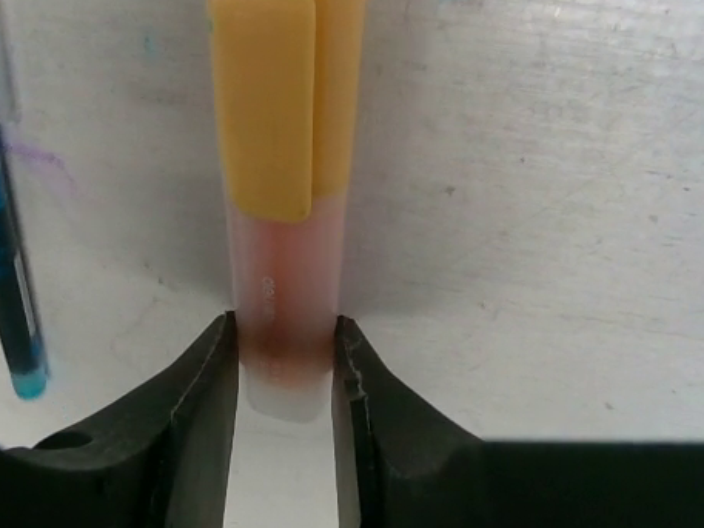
Give me the depth of point (99, 94). I need it in centimeters. Tell me briefly. 11.8 cm or so.
What's the camera depth reading for point (14, 322), in centimeters? Tell me briefly. 15.8 cm or so.
Tell me the distance from the viewpoint to point (422, 313). I need it in centimeters. Tell me briefly. I'd estimate 15.4 cm.
I'd like to know which is nearer the camera: point (572, 380) or point (629, 134). Tell me briefly. Point (629, 134) is closer.
From where this photo was taken, how far away is point (464, 291), in centimeters? Tell me briefly. 14.7 cm, roughly.
